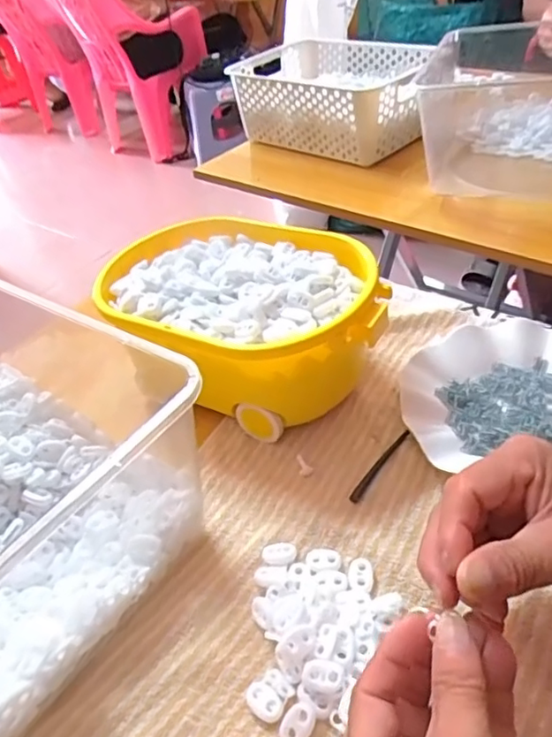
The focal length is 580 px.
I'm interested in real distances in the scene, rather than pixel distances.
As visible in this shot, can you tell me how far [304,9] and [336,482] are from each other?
4.395ft

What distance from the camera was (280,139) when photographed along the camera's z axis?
0.929 m

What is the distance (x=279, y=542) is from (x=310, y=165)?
0.636 metres

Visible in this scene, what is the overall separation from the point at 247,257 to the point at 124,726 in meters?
0.351

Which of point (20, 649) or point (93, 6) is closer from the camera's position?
point (20, 649)

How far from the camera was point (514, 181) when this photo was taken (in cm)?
75.5

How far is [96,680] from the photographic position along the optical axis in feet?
1.130

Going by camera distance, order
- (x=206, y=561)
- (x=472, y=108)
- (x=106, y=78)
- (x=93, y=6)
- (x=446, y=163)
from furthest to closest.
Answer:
(x=106, y=78)
(x=93, y=6)
(x=472, y=108)
(x=446, y=163)
(x=206, y=561)

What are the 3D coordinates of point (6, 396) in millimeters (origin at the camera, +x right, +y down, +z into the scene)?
(-214, 22, 457)

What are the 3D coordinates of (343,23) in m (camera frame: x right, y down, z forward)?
(0.168, -0.863, 1.438)

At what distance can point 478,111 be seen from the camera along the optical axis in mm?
856

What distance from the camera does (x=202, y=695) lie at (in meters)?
0.327

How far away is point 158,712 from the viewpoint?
0.323 m

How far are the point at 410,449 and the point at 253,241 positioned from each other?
0.233 metres

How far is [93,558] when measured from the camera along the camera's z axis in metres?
0.379

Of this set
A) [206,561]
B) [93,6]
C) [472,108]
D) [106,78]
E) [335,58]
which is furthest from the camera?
[106,78]

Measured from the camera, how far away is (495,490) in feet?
0.925

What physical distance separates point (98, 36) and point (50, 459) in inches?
84.36

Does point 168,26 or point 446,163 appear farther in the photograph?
point 168,26

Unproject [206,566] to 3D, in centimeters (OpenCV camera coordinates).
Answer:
(-4.7, 13.3, 38.8)

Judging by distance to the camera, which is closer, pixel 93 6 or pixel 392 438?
pixel 392 438

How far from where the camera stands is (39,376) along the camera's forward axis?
47.2cm

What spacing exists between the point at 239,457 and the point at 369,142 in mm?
564
